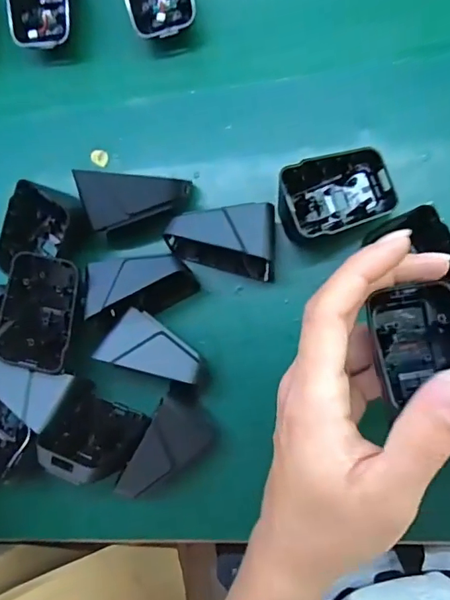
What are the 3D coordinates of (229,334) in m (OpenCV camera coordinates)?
(0.003, 0.023, 0.317)

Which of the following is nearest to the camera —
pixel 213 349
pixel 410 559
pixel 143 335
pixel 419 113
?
pixel 143 335

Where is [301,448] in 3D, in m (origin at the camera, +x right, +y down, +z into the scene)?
(0.031, 0.060, 0.193)

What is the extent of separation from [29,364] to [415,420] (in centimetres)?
22.6

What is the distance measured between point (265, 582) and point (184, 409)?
3.98 inches

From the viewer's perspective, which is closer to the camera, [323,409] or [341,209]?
[323,409]

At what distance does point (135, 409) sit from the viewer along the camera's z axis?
31.7cm

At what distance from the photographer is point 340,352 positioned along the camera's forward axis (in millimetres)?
189

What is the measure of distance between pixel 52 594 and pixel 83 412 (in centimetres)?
11.9

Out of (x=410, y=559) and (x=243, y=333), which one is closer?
(x=243, y=333)

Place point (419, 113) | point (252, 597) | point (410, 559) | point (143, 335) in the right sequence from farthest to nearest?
point (419, 113) > point (410, 559) > point (143, 335) > point (252, 597)

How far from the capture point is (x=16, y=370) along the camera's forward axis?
0.29 meters

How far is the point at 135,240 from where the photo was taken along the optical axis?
1.086ft

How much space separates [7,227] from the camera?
0.31m

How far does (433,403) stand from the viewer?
0.17m

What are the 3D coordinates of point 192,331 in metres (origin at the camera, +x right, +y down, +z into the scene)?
(-0.021, 0.021, 0.316)

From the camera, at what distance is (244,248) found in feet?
0.88

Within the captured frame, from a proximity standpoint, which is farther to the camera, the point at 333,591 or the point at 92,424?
the point at 333,591

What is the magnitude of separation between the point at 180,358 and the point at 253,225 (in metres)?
0.09

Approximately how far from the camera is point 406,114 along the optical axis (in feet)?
3.54

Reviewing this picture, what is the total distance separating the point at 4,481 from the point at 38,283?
0.453ft

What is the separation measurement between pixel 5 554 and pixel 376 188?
14.06 inches

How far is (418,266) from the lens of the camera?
0.21 metres
